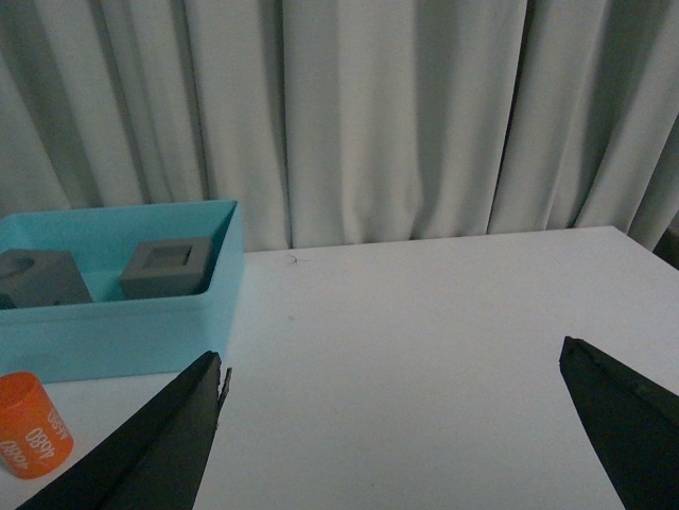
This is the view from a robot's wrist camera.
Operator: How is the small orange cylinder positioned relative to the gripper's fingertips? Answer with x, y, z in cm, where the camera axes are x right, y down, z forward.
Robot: (-25.7, 12.6, 24.3)
